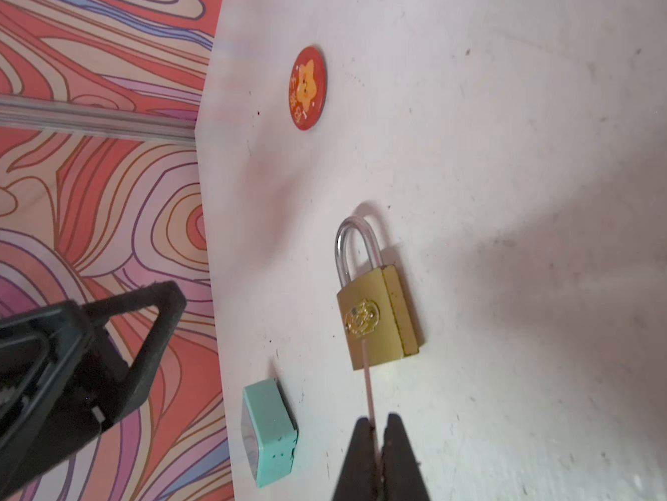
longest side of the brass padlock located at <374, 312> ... 7.1cm.
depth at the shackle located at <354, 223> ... 17.6cm.
